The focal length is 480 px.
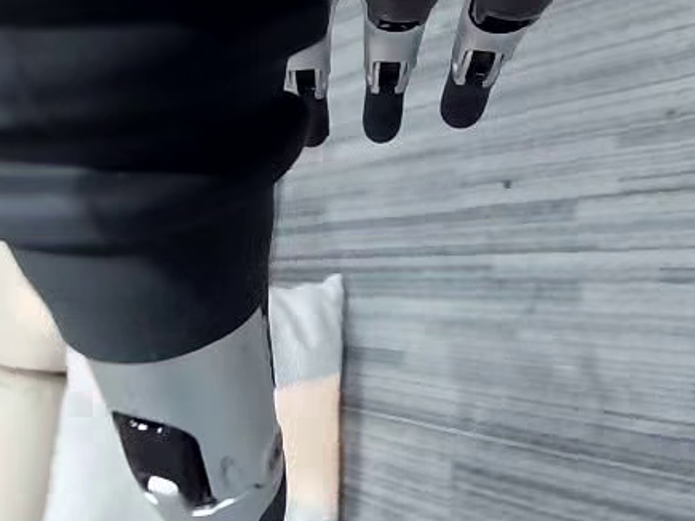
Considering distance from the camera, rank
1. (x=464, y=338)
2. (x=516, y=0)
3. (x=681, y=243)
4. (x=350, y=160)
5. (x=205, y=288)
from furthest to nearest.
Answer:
(x=350, y=160) > (x=464, y=338) > (x=681, y=243) > (x=516, y=0) > (x=205, y=288)

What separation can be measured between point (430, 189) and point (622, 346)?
1.028ft

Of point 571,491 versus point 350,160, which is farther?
point 350,160

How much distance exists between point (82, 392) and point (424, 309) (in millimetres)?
457

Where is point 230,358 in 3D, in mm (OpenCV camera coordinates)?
(-17, 14, 68)

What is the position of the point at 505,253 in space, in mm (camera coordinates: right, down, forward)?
(203, -11, 643)

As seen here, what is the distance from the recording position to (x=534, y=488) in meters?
0.58

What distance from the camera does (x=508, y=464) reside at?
601 mm

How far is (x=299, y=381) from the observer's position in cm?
69.8

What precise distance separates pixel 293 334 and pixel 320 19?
0.67 metres

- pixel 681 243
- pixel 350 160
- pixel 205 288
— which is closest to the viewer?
pixel 205 288

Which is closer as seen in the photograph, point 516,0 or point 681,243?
point 516,0

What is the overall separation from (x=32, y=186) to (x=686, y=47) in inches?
27.74

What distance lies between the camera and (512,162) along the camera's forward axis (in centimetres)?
65.5

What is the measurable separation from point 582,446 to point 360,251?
388mm

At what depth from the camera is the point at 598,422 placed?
558 mm

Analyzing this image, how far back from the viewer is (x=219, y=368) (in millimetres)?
67

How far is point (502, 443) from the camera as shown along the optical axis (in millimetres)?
609

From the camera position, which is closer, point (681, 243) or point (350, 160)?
point (681, 243)

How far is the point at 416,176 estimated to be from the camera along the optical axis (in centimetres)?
74.2

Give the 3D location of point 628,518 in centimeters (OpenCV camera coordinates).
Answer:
(28.4, 26.1, 52.8)

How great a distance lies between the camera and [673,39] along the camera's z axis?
57.2 centimetres

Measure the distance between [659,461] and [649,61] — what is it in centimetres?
44.2
